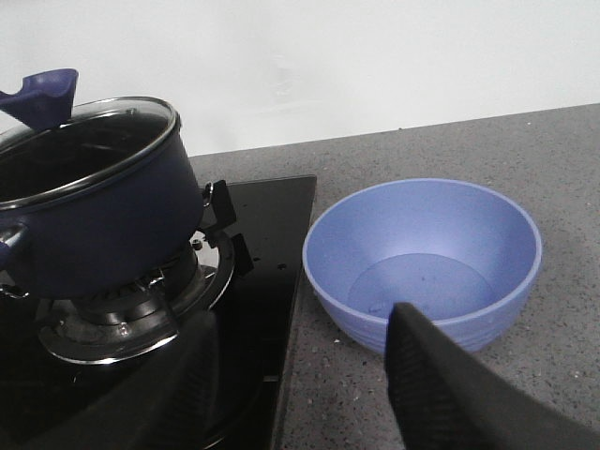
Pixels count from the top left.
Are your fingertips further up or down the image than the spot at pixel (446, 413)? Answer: Up
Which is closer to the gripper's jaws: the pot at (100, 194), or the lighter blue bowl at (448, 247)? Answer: The pot
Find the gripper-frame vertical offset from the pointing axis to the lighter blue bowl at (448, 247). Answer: Down: 8.2 cm
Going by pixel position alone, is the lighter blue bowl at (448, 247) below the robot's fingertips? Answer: No
